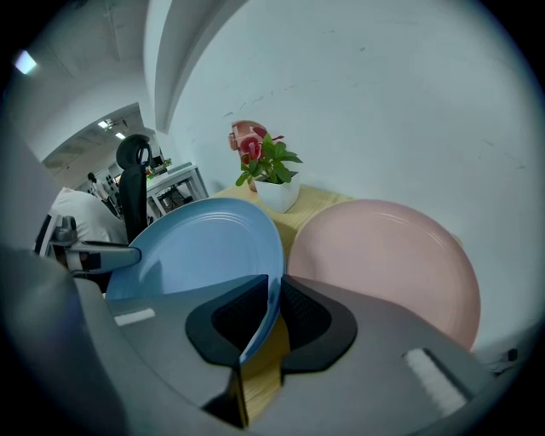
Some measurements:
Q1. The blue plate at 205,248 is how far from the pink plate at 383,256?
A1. approx. 0.251 m

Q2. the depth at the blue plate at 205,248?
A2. approx. 0.166 m

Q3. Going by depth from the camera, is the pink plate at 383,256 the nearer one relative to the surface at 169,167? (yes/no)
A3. yes

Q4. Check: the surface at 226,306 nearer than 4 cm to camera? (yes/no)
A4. no

